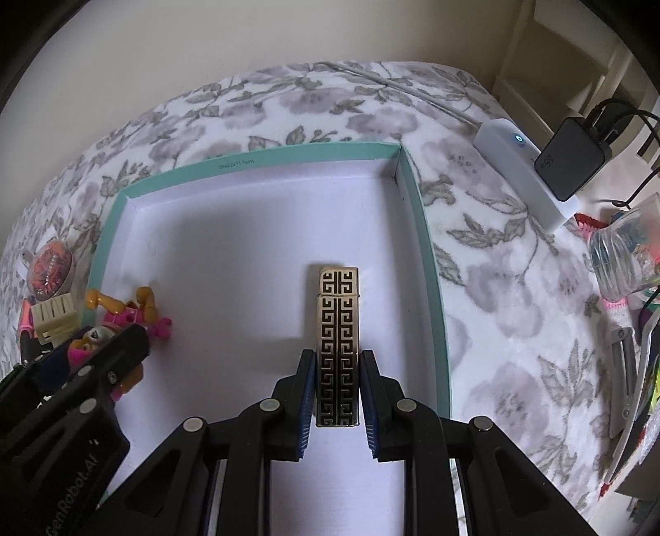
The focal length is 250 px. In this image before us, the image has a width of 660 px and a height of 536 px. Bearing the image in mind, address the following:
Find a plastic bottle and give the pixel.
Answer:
(622, 256)

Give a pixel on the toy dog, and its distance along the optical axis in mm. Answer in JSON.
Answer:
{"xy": [123, 317], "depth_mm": 105}

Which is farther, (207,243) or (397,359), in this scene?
(207,243)

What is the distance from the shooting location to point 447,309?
5.50 inches

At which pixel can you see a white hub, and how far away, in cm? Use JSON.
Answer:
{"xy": [524, 173], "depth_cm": 15.1}

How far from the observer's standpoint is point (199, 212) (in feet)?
0.535

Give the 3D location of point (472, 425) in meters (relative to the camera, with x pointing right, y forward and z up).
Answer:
(0.044, 0.064, -0.043)

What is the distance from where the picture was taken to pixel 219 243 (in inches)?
6.08

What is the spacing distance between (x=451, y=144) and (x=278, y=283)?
0.191m

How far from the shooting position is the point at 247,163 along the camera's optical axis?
0.501ft

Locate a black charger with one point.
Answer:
(573,156)

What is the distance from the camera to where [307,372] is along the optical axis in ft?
0.320

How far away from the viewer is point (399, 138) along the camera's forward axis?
0.185 m

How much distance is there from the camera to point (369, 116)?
7.68 inches

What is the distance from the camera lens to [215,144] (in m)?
0.191

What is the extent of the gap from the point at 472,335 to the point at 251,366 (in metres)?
0.129

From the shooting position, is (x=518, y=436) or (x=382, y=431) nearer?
(x=382, y=431)

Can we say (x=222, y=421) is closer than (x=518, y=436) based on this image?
Yes

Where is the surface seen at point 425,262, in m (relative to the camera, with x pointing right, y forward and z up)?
(0.048, 0.126, 0.014)

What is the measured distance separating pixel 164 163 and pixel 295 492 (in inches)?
11.62
